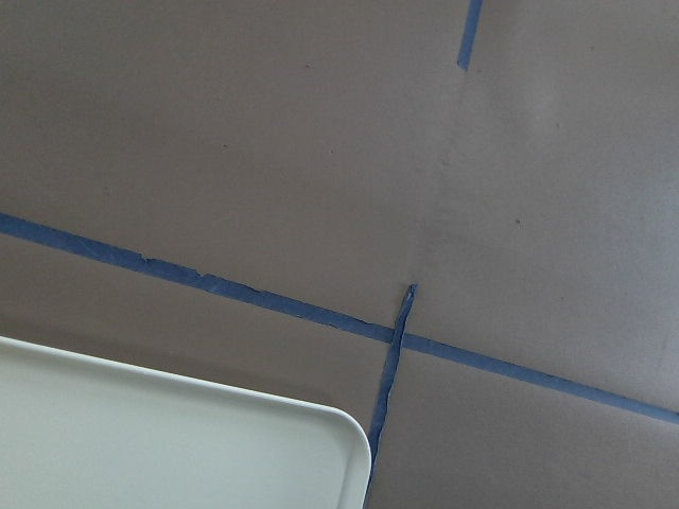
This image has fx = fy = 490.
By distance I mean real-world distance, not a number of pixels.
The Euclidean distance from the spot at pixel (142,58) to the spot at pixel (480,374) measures 30.0 cm.
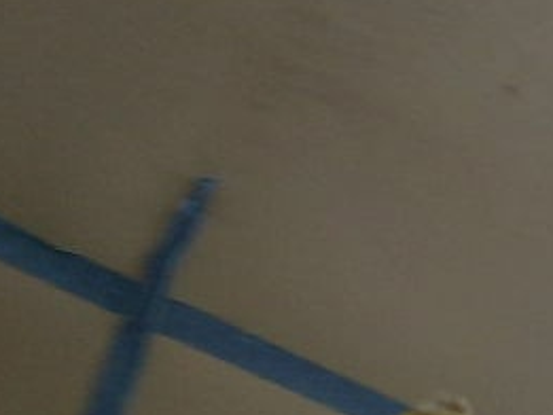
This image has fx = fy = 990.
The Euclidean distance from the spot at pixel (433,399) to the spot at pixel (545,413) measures 3.9 cm.
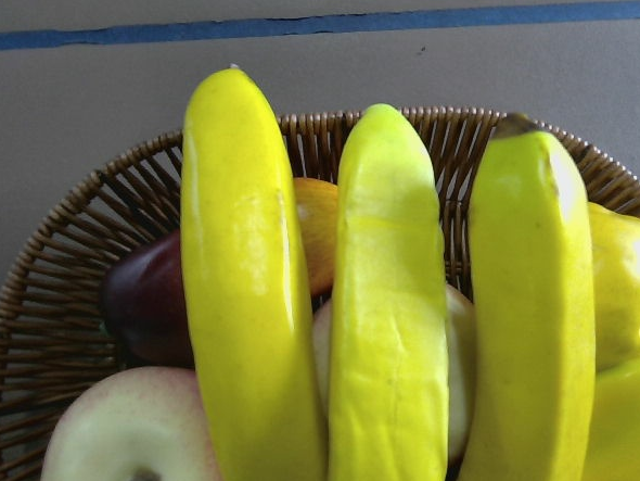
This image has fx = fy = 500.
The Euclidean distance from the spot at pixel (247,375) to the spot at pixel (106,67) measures 20.2 cm.
